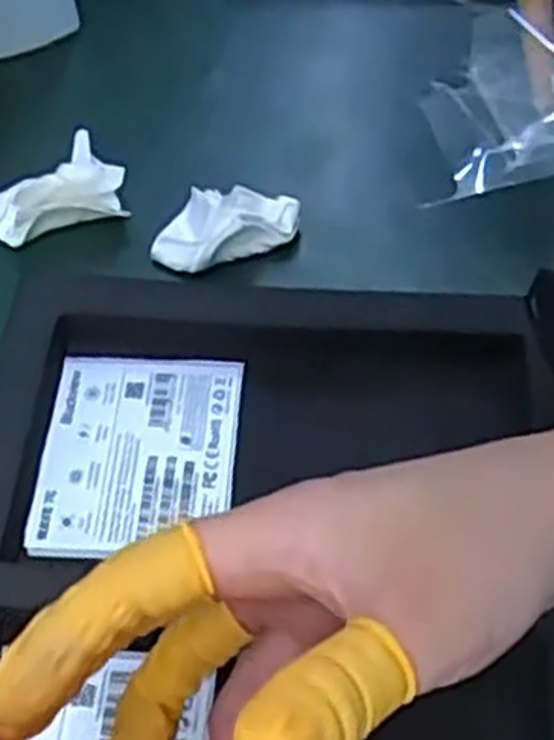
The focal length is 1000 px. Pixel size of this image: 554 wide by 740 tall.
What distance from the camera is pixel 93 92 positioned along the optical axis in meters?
0.508

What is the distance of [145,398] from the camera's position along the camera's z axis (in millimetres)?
400

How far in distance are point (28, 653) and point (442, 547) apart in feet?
0.321

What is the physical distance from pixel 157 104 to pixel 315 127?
0.082 metres

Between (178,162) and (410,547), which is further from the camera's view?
(178,162)

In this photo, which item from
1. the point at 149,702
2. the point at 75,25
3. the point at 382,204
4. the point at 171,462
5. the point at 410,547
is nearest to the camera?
the point at 410,547

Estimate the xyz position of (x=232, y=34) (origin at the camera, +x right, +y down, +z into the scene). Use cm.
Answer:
(-2.4, -17.9, 52.3)

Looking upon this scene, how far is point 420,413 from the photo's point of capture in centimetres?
42.4

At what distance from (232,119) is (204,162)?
0.092ft

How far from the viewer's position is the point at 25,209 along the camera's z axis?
44.1 cm

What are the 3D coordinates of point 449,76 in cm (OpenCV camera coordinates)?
(8.9, -15.2, 50.2)

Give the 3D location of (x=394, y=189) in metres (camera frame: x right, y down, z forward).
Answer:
(0.057, -0.087, 0.471)

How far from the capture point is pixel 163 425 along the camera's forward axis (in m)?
0.394

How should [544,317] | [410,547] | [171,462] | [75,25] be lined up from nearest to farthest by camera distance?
[410,547], [544,317], [171,462], [75,25]

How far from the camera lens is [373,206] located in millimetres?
466

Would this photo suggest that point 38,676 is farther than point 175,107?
No

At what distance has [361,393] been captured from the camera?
42.0 cm

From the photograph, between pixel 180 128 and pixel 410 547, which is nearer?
pixel 410 547

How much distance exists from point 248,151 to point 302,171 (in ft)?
0.091

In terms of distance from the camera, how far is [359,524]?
0.238m

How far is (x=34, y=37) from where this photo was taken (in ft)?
1.666

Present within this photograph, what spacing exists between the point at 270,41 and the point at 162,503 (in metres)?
0.268

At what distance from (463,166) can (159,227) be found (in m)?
0.152
